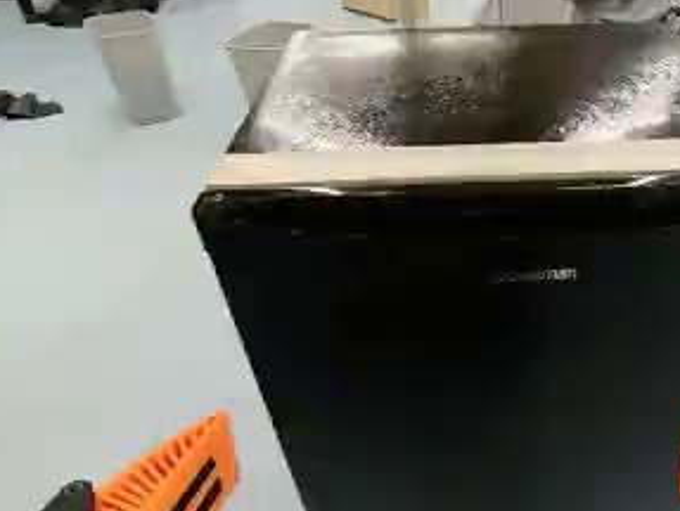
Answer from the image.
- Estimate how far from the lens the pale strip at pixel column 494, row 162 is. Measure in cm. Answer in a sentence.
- The pale strip at pixel column 494, row 162 appears at a camera distance of 43 cm.
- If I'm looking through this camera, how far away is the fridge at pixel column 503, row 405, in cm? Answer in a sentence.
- The fridge at pixel column 503, row 405 sits 51 cm from the camera.
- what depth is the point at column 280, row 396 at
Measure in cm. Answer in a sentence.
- The point at column 280, row 396 lies at roughly 54 cm from the camera.
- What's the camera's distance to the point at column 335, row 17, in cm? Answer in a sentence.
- Looking through the camera, the point at column 335, row 17 is about 411 cm away.
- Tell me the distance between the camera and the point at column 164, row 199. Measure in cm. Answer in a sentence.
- Relative to the camera, the point at column 164, row 199 sits at a depth of 223 cm.
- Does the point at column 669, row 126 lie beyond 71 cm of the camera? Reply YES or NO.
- NO
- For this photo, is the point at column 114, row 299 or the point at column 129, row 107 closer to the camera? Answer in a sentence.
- Of the two, the point at column 114, row 299 and the point at column 129, row 107, the one nearest the camera is the point at column 114, row 299.
